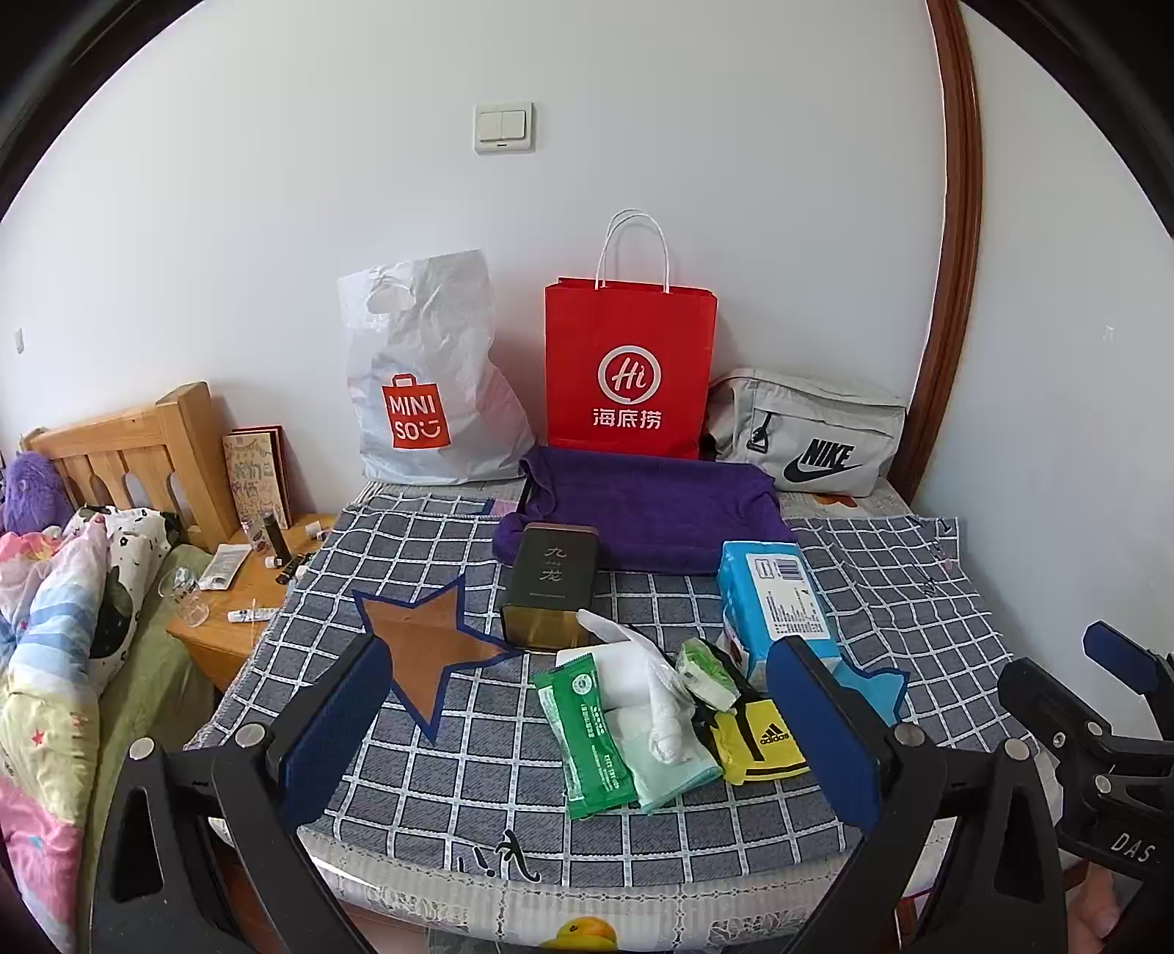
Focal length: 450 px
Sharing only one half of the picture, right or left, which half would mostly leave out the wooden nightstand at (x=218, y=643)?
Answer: right
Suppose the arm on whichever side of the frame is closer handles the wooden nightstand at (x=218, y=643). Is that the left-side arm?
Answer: yes
